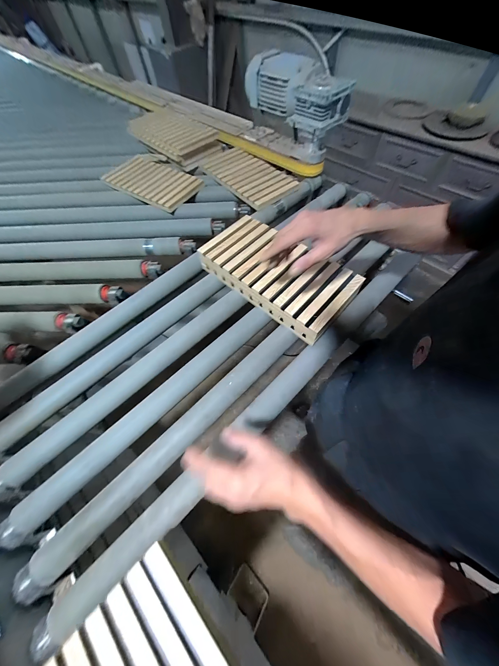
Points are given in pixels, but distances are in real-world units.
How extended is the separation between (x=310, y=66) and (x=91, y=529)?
3.877ft

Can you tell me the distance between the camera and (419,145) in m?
1.311

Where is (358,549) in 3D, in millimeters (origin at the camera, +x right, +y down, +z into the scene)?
(120, 236, 246)

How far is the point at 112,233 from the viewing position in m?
0.761

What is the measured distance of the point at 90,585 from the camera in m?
0.332

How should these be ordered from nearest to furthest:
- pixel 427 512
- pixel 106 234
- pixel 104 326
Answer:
pixel 427 512 < pixel 104 326 < pixel 106 234

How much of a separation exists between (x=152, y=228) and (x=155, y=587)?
833mm

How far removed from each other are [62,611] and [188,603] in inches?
7.56

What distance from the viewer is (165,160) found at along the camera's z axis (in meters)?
0.859

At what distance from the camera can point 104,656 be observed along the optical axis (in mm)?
280

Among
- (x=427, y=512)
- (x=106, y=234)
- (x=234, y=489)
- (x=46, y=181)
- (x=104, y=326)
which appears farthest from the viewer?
(x=46, y=181)

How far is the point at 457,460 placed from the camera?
0.560ft

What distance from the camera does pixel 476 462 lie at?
157mm

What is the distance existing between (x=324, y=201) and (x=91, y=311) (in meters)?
0.810

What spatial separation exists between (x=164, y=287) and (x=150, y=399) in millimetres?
310

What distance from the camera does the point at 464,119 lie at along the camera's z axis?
1.255 metres

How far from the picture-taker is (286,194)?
2.441ft

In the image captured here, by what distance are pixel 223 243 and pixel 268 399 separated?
0.396m

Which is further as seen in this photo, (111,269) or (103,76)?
(103,76)

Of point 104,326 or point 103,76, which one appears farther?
point 103,76

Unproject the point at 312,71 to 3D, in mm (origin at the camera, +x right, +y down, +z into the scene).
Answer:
(177, -726, 625)

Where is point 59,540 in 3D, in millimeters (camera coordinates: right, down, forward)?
(-303, 331, 358)

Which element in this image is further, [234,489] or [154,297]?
[154,297]
